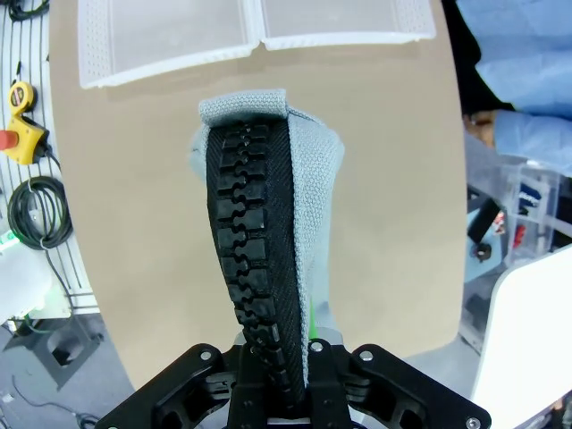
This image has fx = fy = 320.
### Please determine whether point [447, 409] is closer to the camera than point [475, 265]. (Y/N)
Y.

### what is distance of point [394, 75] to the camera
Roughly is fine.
399 millimetres.

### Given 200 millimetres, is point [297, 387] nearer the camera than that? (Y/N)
Y.

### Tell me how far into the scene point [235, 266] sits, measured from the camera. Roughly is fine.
77 millimetres.

